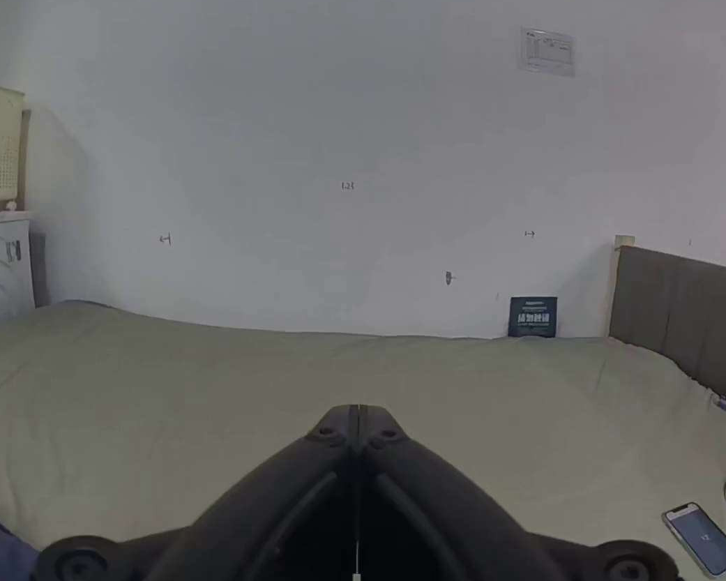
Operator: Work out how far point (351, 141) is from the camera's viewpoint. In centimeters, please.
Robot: About 118.6 cm.
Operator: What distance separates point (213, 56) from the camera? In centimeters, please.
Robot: About 112.7 cm.
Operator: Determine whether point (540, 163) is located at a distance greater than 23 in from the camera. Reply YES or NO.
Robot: YES.
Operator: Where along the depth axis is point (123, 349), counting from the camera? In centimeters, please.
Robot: About 94.7 cm.
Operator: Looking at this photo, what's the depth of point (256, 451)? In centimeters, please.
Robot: About 61.5 cm.
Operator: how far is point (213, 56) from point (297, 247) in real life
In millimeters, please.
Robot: About 730 mm.
